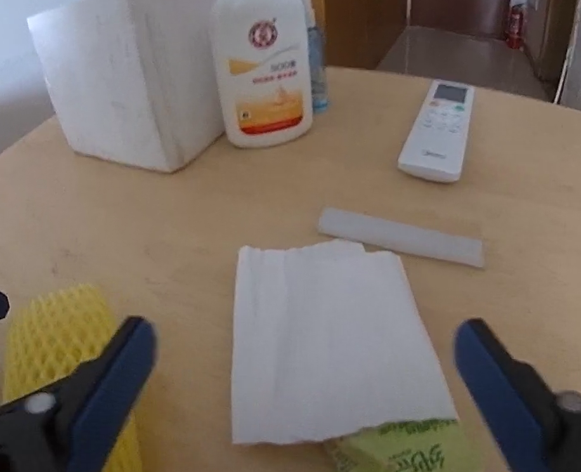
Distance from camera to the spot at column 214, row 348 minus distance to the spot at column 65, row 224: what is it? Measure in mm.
About -88mm
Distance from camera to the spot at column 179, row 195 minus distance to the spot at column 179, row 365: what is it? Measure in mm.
About 109mm
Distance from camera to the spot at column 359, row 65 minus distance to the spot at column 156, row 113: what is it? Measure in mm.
About 1824mm
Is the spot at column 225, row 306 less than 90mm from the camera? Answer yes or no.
No
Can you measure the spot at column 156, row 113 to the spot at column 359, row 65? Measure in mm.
About 2099mm
